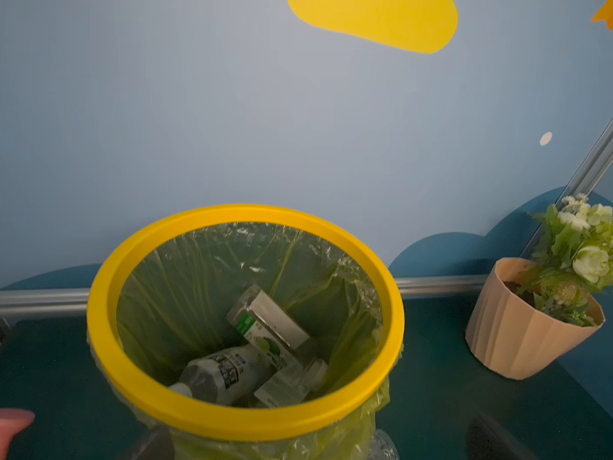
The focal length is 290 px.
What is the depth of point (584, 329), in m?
0.482
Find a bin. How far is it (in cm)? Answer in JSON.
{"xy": [169, 285], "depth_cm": 30.7}
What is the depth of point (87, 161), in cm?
39.7
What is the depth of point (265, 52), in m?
0.375
